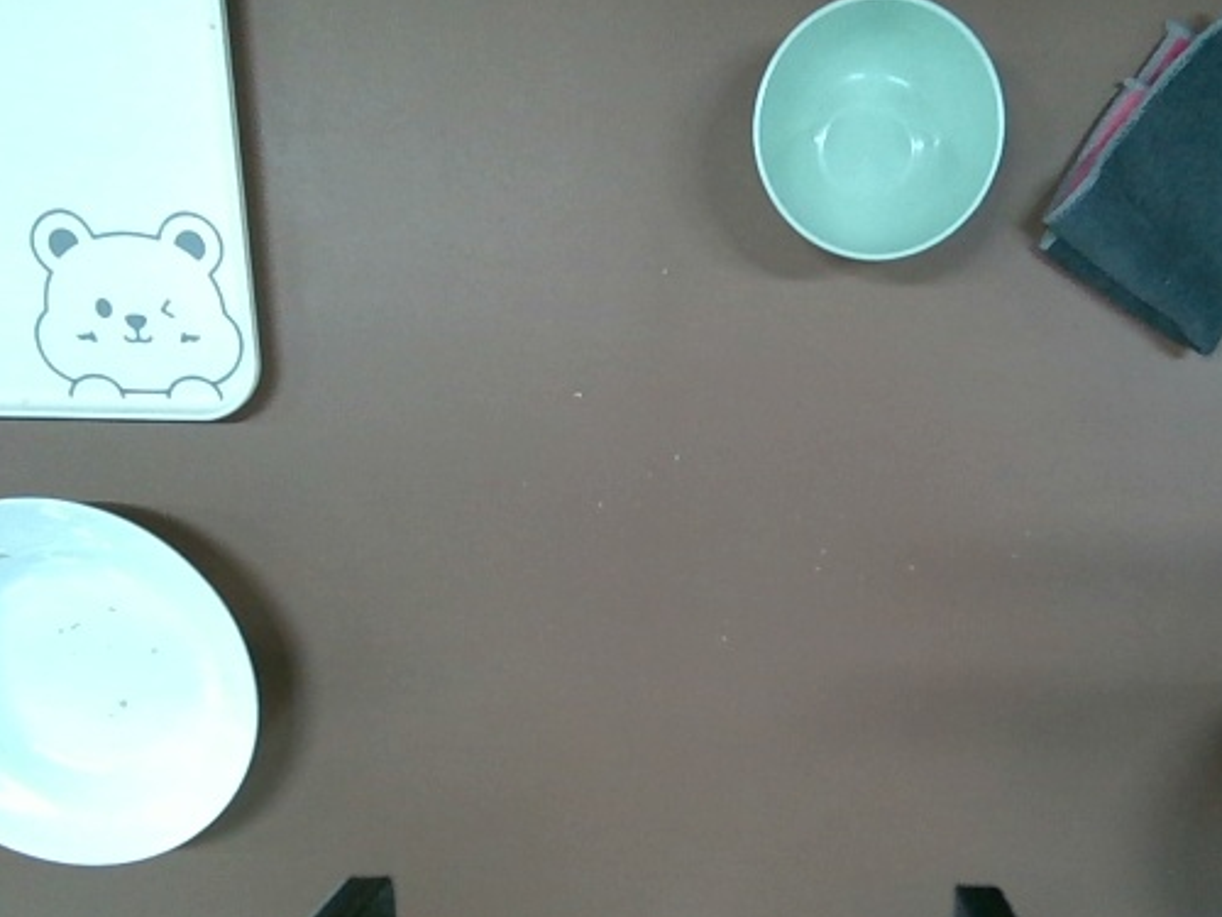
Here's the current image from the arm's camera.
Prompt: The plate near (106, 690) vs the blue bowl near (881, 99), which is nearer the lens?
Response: The blue bowl.

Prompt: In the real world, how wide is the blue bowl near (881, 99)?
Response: 0.122 meters.

